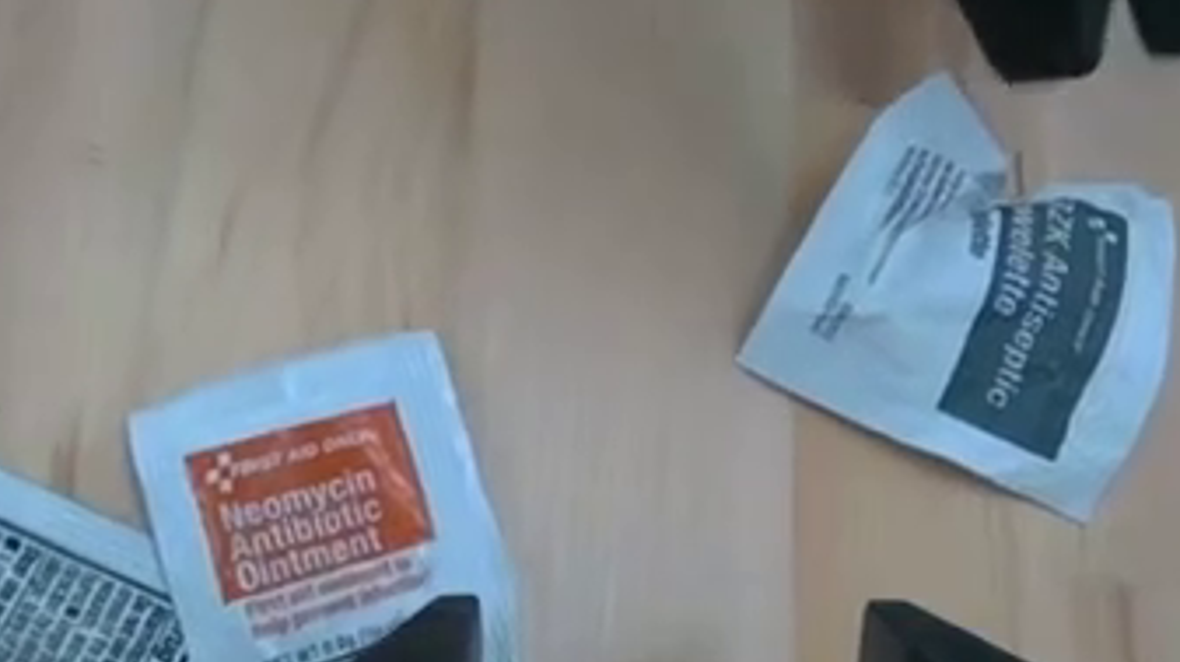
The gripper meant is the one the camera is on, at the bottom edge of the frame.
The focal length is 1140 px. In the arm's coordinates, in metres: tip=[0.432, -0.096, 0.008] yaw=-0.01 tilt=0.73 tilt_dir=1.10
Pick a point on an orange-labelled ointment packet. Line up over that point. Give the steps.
Orange-labelled ointment packet: pixel (327, 621)
Going straight down, the gripper lands at: (602, 655)
Gap right in the picture ≈ -0.030 m
Gap up in the picture ≈ 0.002 m
Picture right, in the arm's axes = (cos(yaw), sin(yaw)) = (cos(-0.01), sin(-0.01)) = (1.000, -0.010)
Picture up, in the arm's axes = (-sin(yaw), cos(yaw)) = (0.010, 1.000)
Move = gap right × picture right + gap up × picture up = -0.030 × (1.000, -0.010) + 0.002 × (0.010, 1.000) = (-0.030, 0.002) m
New position = tip + move = (0.432, -0.096) + (-0.030, 0.002) = (0.402, -0.094) m
Length of the move = √((-0.030)² + 0.002²) = 0.030 m
Lined up before the move (within 0.02 m)? 0.030 ≥ 0.02, so no
